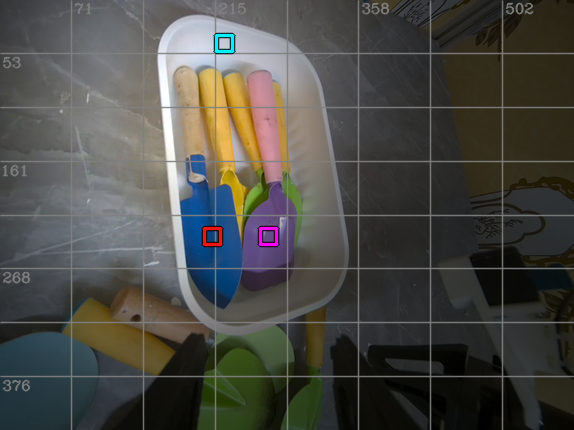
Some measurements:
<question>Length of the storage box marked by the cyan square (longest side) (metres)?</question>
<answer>It's 0.246 m long.</answer>
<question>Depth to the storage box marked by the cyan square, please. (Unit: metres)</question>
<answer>It's roughly 0.239 m from the lens.</answer>
